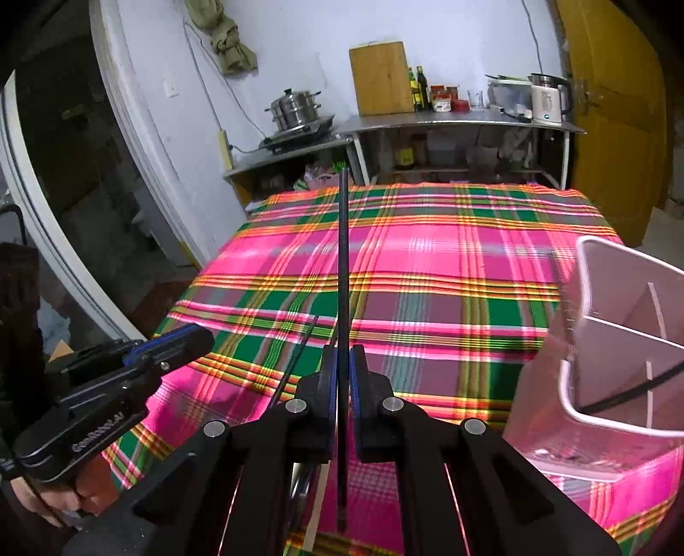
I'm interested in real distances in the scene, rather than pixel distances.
The segment joining the point at (504, 90) and the point at (310, 213) has a length of 1228 millimetres.
Measured from the camera, the point at (517, 306) is 231 millimetres away.
From where the picture was taken, the point at (458, 285) is about 274 millimetres away.
The point at (217, 177) and the point at (517, 306) are 1415 millimetres apart.
Along the camera's viewing axis, the point at (421, 83) is 1033 millimetres out.
